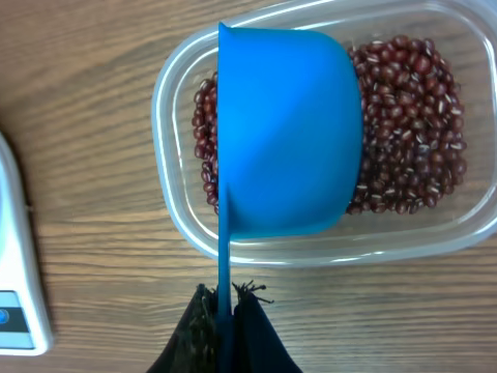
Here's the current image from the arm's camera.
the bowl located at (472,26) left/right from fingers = 10.3 cm right.
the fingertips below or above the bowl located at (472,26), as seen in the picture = Below.
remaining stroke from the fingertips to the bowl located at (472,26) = 8.9 cm.
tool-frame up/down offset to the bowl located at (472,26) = 7.4 cm up.
